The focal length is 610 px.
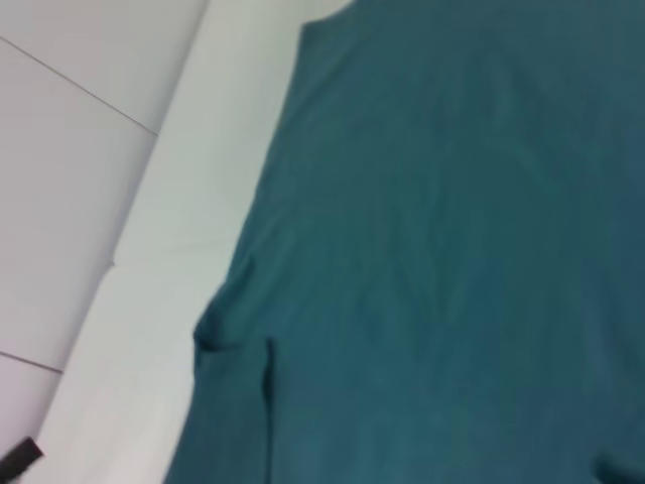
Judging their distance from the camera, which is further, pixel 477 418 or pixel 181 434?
pixel 181 434

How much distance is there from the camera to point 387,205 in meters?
0.491

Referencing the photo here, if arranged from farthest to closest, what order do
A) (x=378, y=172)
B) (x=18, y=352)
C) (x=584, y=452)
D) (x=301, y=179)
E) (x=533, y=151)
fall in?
(x=18, y=352) > (x=301, y=179) > (x=378, y=172) > (x=533, y=151) > (x=584, y=452)

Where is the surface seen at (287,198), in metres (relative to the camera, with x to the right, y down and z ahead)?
(-0.041, -0.046, 0.600)

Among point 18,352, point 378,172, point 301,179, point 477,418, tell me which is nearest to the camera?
point 477,418

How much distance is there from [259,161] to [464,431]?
409mm

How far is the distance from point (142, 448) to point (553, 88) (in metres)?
0.483

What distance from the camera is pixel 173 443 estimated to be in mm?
560

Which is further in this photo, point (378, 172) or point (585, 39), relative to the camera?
point (378, 172)

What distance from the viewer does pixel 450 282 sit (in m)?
0.411

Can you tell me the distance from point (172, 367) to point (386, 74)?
0.356m

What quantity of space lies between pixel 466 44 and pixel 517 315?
251 millimetres

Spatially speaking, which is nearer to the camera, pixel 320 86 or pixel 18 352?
pixel 320 86

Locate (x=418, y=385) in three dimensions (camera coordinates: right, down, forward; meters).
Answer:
(0.058, 0.091, 0.393)

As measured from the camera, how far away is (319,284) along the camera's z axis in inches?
20.01

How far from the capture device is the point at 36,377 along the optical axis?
2.637 feet

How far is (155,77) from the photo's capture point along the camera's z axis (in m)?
0.962

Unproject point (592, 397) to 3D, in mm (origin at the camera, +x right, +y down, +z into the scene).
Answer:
(134, 78, 314)

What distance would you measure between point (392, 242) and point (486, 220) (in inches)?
3.20

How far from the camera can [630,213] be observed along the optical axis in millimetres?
343

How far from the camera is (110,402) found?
26.77 inches

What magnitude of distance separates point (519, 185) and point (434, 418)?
0.530 feet

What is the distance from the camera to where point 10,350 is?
0.786 meters
